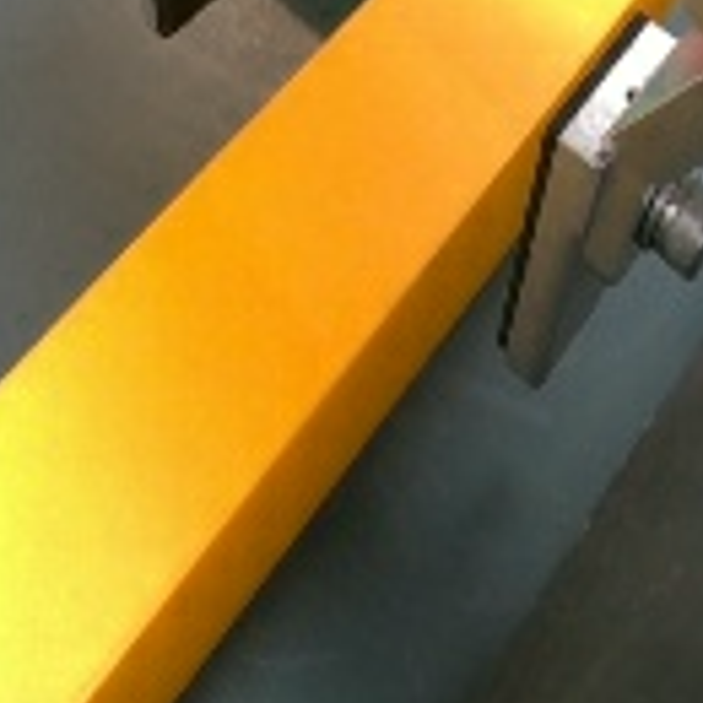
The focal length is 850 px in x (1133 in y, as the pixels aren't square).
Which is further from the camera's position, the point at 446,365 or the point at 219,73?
the point at 219,73

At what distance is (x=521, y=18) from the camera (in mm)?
162

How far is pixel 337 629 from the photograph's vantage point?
0.501 ft

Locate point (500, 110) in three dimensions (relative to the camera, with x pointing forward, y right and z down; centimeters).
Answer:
(15.3, 2.7, -3.3)

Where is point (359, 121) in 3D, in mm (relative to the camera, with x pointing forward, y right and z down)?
(149, 1, -31)

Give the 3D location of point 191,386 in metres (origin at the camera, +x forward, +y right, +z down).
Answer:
(0.128, -0.024, 0.004)

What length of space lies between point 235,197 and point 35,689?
6.5cm

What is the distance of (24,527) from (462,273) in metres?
0.085

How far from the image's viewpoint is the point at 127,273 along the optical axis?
0.439ft

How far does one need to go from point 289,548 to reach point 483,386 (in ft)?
0.154

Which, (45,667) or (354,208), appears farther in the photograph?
(354,208)

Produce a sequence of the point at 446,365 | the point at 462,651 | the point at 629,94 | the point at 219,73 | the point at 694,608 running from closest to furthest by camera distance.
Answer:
the point at 629,94 < the point at 694,608 < the point at 462,651 < the point at 446,365 < the point at 219,73

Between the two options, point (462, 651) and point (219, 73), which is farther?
point (219, 73)

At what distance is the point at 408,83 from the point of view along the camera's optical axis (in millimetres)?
153

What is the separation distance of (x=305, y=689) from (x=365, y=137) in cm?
7.3

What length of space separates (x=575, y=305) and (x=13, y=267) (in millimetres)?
117

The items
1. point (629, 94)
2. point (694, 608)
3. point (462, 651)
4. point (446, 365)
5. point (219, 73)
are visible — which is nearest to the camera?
point (629, 94)

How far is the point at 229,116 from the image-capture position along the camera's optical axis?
0.195 metres

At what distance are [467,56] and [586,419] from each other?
5.9 cm

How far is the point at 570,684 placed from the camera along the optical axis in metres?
0.133

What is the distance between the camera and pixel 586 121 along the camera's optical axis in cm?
10.2

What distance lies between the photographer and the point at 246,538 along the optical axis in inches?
5.15

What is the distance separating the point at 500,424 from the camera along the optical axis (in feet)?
0.559
